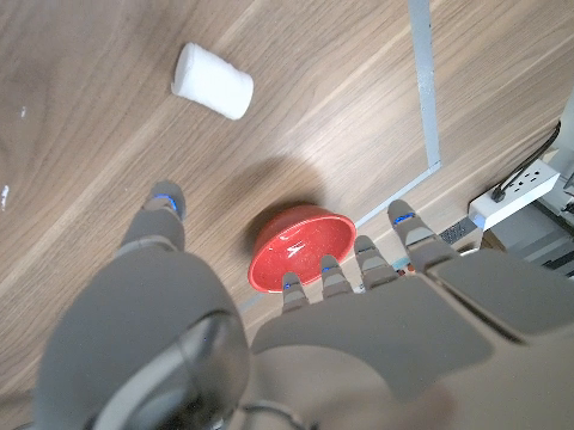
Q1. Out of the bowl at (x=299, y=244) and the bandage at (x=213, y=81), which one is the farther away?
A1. bowl

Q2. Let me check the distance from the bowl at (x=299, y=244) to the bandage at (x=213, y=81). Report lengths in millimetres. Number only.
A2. 287

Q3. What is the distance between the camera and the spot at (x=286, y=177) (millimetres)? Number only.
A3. 329

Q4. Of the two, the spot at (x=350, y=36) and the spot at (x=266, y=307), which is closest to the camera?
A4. spot at (x=350, y=36)

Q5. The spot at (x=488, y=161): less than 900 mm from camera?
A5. Yep

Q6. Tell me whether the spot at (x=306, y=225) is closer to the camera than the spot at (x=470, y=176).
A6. Yep

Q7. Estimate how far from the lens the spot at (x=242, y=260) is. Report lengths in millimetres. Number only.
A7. 415

